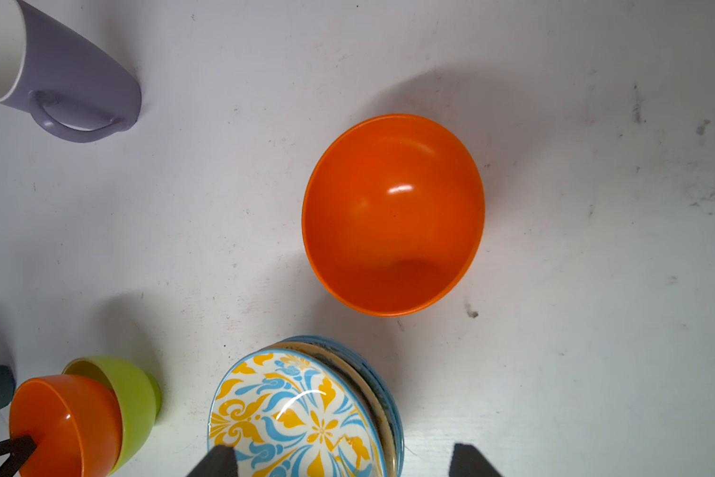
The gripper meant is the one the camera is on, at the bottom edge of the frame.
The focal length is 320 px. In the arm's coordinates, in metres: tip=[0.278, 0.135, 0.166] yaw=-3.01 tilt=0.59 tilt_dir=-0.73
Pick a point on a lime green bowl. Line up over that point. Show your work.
Lime green bowl: at (135, 387)
Going straight down, the gripper lands at: (426, 348)
Error right in the image ~ -0.273 m
Error up in the image ~ -0.055 m
Image right, in the arm's axes = (cos(yaw), sin(yaw)) = (cos(-3.01), sin(-3.01)) = (-0.991, -0.131)
Image up, in the arm's axes = (-sin(yaw), cos(yaw)) = (0.131, -0.991)
Move = error right * image right + error up * image up = -0.273 * (-0.991, -0.131) + (-0.055) * (0.131, -0.991) = (0.263, 0.090) m
Goal = tip + move = (0.278, 0.135) + (0.263, 0.090) = (0.541, 0.225) m
Distance to move = sqrt(0.263**2 + 0.090**2) = 0.278 m
Lined up before the move (within 0.02 m)? 0.278 >= 0.02, so no
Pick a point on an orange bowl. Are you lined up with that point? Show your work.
Orange bowl: at (393, 199)
Going straight down, the gripper lands at: (426, 348)
Error right in the image ~ -0.023 m
Error up in the image ~ 0.103 m
Image right, in the arm's axes = (cos(yaw), sin(yaw)) = (cos(-3.01), sin(-3.01)) = (-0.991, -0.131)
Image up, in the arm's axes = (-sin(yaw), cos(yaw)) = (0.131, -0.991)
Move = error right * image right + error up * image up = -0.023 * (-0.991, -0.131) + 0.103 * (0.131, -0.991) = (0.036, -0.099) m
Goal = tip + move = (0.278, 0.135) + (0.036, -0.099) = (0.314, 0.036) m
Distance to move = sqrt(0.036**2 + (-0.099)**2) = 0.105 m
Lined up (within 0.02 m)? 0.105 >= 0.02, so no
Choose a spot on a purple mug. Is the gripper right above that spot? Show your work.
Purple mug: at (46, 74)
Going straight down, the gripper lands at: (426, 348)
Error right in the image ~ -0.297 m
Error up in the image ~ 0.204 m
Image right, in the arm's axes = (cos(yaw), sin(yaw)) = (cos(-3.01), sin(-3.01)) = (-0.991, -0.131)
Image up, in the arm's axes = (-sin(yaw), cos(yaw)) = (0.131, -0.991)
Move = error right * image right + error up * image up = -0.297 * (-0.991, -0.131) + 0.204 * (0.131, -0.991) = (0.321, -0.163) m
Goal = tip + move = (0.278, 0.135) + (0.321, -0.163) = (0.599, -0.028) m
Distance to move = sqrt(0.321**2 + (-0.163)**2) = 0.360 m
Lined up (within 0.02 m)? 0.360 >= 0.02, so no
